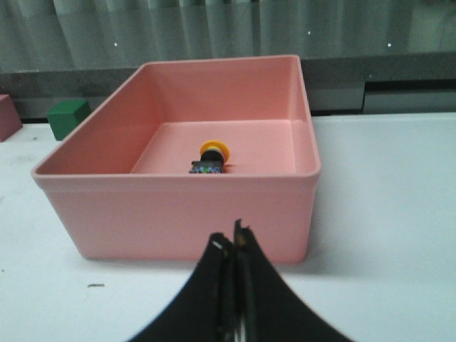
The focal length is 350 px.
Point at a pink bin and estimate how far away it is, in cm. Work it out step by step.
Position in the image: (127, 199)
Endpoints: (44, 159), (318, 159)
Size in pixels = 318 - 44 = 274 px
Physical size ≈ 23.7 cm
Depth = focal length × physical size / size in pixels = 350 × 23.7 / 274 = 30.3 cm
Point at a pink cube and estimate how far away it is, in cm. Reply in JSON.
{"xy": [15, 125], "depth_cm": 61.6}
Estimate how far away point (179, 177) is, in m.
0.276
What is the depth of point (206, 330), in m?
0.064
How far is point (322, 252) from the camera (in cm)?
33.0
